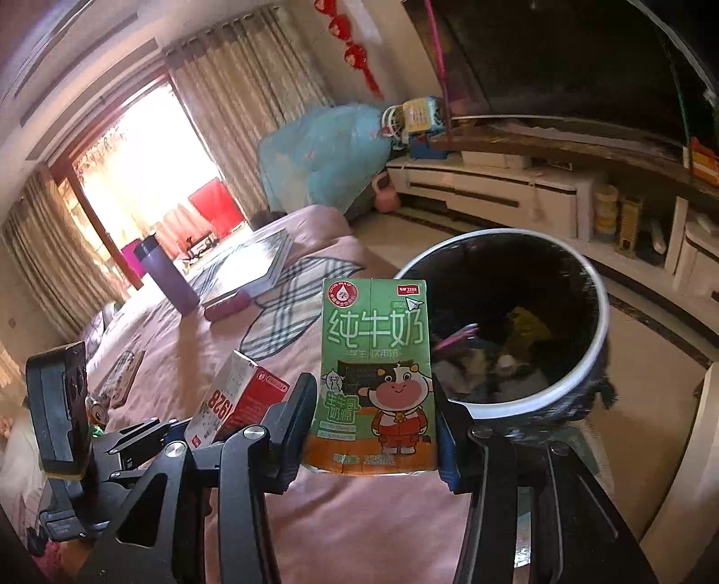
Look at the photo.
Input: Would a block dropped immediately to the image-left of the purple bottle located at (153, 258) crowd the space between the purple bottle located at (153, 258) and the green juice pouch?
(A) no
(B) yes
Output: (A) no
Input: Always grabbing the rightmost remaining item in view, which of the purple bottle located at (153, 258) or the green juice pouch gets picked second?
(A) the green juice pouch
(B) the purple bottle
Output: (B) the purple bottle
